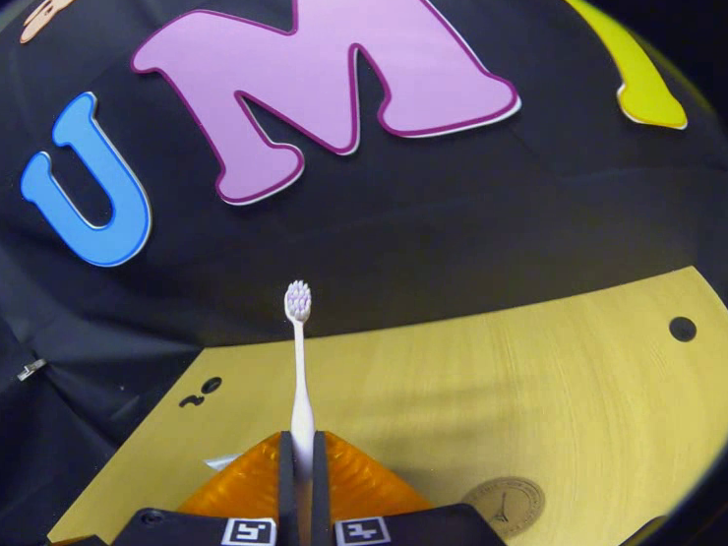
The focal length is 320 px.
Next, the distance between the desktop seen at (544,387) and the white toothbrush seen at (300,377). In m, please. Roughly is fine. 0.33
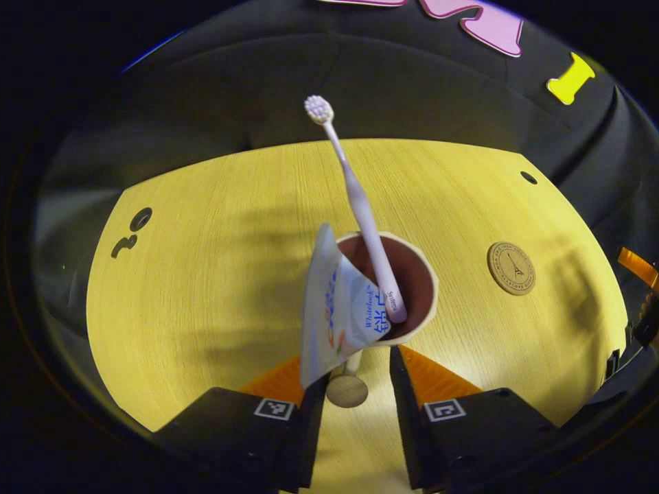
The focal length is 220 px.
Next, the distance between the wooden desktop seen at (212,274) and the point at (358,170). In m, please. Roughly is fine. 0.27
